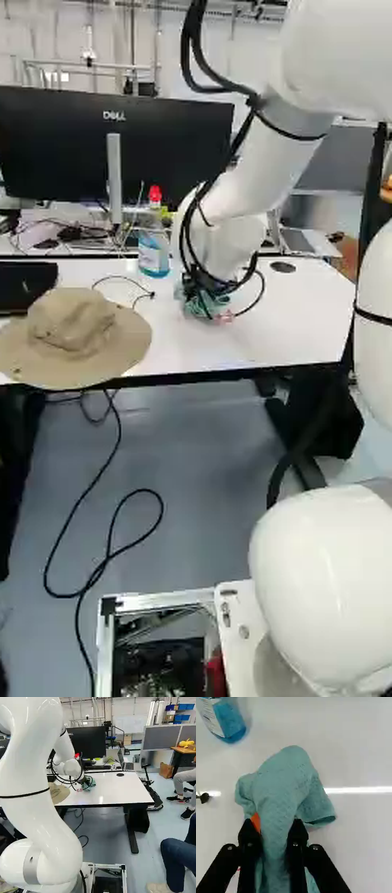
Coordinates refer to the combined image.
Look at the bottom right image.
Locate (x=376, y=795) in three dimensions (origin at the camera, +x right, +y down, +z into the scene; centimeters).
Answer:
(13.8, -0.1, 24.3)

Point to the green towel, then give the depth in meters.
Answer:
[283, 787], 0.124 meters

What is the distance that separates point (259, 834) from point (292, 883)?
1.83 inches

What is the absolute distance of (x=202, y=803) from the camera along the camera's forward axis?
0.191m

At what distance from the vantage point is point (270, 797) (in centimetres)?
11.7

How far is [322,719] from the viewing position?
0.971 ft

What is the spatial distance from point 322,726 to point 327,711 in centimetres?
5.1

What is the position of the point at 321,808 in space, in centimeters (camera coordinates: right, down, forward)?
(3.6, 1.7, 18.2)

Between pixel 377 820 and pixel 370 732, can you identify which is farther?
pixel 370 732

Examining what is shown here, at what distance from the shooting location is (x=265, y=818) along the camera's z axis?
0.112 m

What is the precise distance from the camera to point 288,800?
12.2 cm

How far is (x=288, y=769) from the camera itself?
0.136 m

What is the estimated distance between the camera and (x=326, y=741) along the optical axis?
27.4 cm

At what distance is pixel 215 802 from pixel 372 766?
0.294m

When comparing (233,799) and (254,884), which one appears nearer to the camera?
(254,884)

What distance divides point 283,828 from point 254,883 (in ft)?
0.156

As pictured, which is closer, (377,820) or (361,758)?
(377,820)

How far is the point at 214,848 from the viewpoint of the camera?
17.7cm
